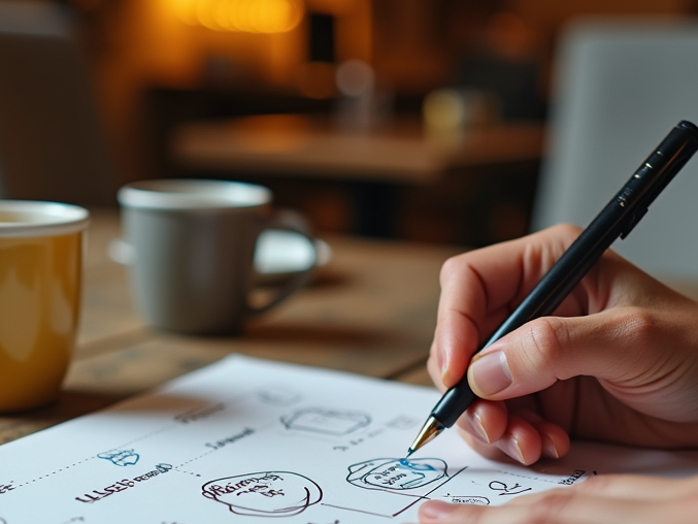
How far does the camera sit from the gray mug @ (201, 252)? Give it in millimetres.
The depth is 864 mm.
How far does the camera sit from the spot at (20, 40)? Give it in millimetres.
The depth is 1536 mm.
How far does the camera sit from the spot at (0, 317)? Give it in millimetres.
The depth is 706 mm.
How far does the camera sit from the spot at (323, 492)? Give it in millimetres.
The depth is 627 mm.
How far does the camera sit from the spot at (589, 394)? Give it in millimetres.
The depth is 705 mm.
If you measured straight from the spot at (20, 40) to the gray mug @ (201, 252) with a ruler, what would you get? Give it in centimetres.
Roughly 75.3 cm in a straight line.
